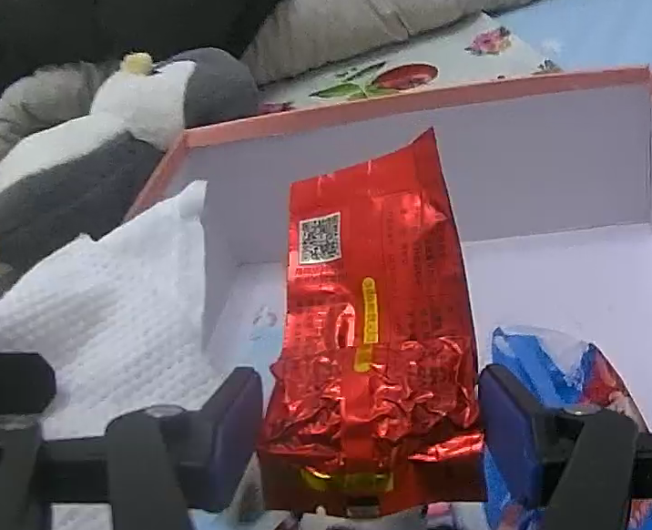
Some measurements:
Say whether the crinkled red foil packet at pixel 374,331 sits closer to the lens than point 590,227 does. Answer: Yep
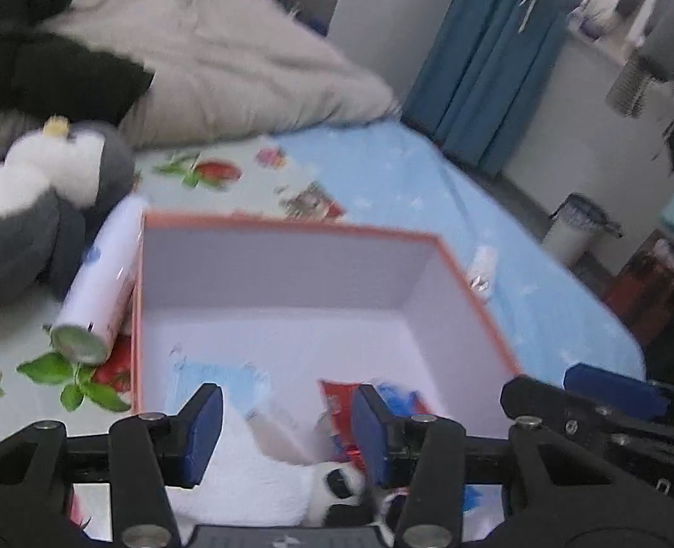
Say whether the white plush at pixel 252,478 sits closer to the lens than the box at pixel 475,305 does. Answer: Yep
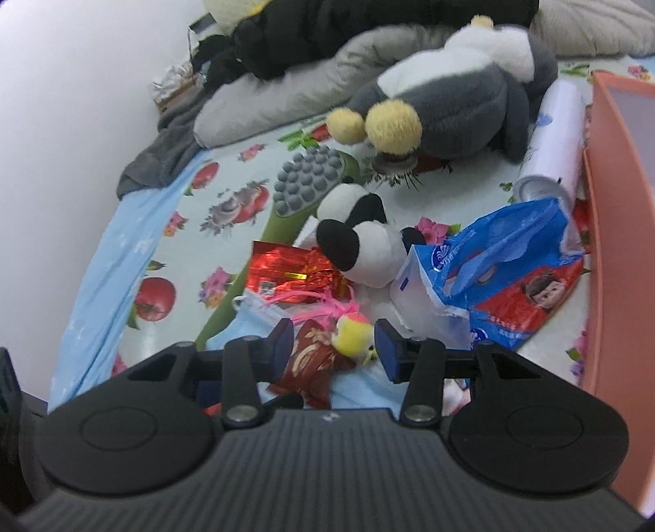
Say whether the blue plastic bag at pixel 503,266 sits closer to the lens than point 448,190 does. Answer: Yep
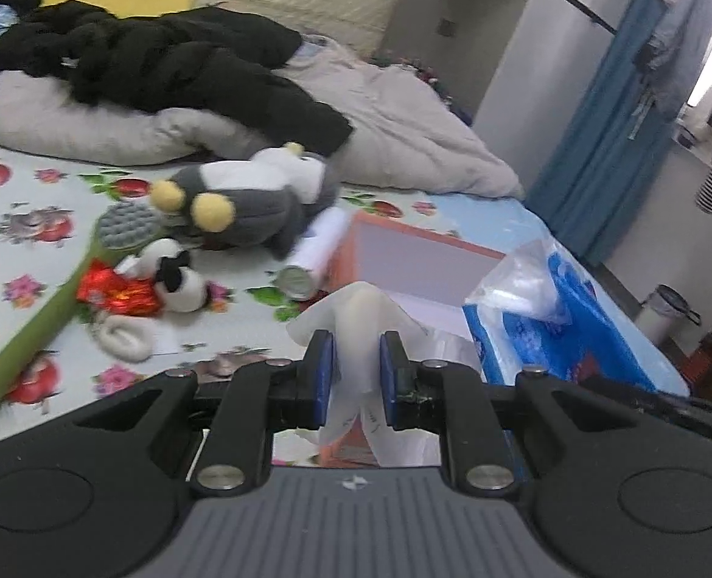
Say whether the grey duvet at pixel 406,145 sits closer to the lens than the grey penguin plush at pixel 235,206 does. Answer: Nope
